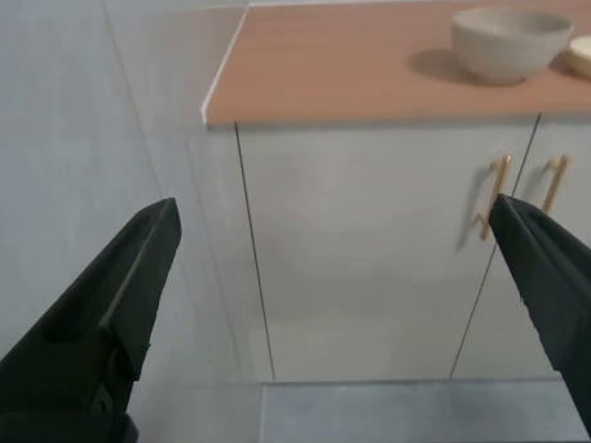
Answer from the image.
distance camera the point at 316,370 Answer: 92.4 centimetres
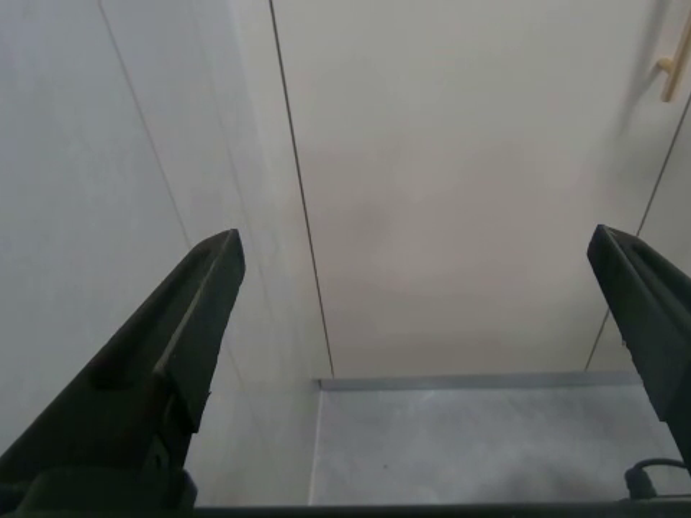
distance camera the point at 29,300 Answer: 17.2 centimetres
